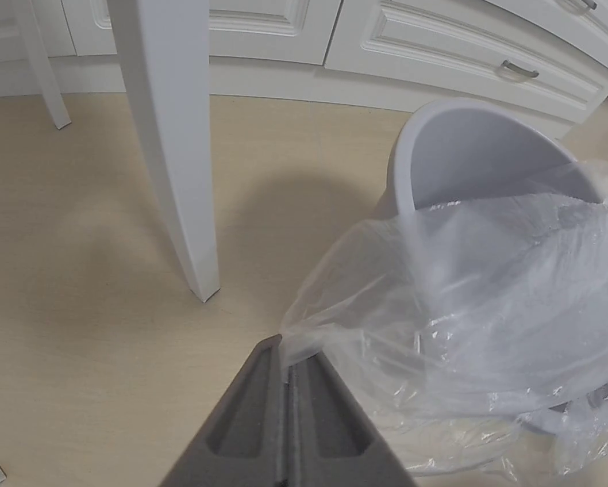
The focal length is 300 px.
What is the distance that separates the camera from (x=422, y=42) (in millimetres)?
397

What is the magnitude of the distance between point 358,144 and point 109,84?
1.478ft

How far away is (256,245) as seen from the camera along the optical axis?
0.369 metres

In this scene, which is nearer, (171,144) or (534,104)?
(171,144)

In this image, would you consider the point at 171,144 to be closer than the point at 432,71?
Yes

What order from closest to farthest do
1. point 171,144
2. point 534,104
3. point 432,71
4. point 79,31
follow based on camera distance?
point 171,144, point 79,31, point 432,71, point 534,104

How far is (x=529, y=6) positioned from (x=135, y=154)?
2.201 ft

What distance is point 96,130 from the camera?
0.383 meters

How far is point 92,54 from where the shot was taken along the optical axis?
332 millimetres

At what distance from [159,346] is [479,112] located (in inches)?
14.58

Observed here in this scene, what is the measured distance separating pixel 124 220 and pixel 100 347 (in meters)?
0.157

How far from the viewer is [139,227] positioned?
1.117 ft

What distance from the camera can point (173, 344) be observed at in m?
0.299

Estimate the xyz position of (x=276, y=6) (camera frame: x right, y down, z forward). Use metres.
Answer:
(-0.034, -0.321, 0.325)

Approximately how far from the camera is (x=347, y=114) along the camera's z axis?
1.693ft

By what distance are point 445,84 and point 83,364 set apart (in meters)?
0.701

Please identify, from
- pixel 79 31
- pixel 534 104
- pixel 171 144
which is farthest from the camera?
pixel 534 104

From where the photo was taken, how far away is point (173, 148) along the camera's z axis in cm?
11.2

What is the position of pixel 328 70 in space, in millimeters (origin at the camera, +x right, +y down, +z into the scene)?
(44, -287, 444)

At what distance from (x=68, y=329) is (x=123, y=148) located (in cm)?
26.4

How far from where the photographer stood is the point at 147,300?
0.309 metres

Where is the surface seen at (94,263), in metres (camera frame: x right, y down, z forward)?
(-0.247, 0.031, 0.308)

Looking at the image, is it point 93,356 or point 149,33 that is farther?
point 93,356
